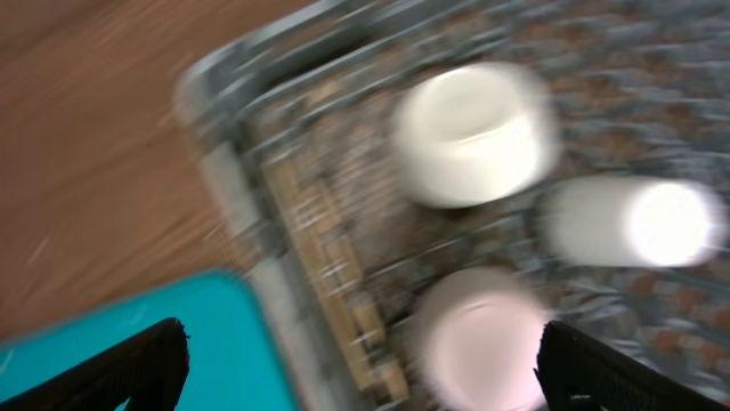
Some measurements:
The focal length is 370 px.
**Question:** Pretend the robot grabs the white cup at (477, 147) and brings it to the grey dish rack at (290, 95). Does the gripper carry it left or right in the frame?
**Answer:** Left.

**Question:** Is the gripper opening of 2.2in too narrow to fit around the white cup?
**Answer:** Yes.

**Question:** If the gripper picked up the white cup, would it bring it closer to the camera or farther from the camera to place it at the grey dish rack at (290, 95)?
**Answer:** Farther.

